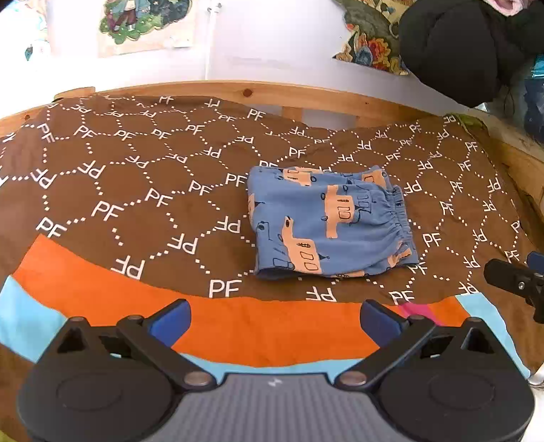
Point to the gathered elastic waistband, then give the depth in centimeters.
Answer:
[402,218], 32.8 centimeters

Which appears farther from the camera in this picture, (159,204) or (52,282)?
(159,204)

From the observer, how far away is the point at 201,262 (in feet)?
0.923

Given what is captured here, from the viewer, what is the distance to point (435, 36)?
0.339 meters

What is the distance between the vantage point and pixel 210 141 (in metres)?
0.459

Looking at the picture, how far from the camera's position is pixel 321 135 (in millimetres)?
552

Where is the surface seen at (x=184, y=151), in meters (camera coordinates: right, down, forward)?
(-0.146, -0.117, 0.415)

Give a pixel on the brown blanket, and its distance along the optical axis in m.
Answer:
(112, 175), 0.292 m

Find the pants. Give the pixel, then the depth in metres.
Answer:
[327,222], 0.320 metres

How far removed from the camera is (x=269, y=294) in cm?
25.5

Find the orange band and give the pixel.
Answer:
(237, 329)

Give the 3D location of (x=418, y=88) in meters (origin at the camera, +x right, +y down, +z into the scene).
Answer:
(0.428, -0.401, 0.625)

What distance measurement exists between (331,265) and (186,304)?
0.635 ft

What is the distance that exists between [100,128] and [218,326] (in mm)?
345

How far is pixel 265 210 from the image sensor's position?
0.305 metres

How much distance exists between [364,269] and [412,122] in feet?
1.552

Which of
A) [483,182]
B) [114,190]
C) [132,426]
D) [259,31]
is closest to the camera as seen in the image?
[132,426]

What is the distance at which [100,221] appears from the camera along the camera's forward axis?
0.248 m

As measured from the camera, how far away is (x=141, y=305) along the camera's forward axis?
212mm

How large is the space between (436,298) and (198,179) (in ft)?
1.188

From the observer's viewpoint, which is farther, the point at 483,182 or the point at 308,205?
the point at 483,182
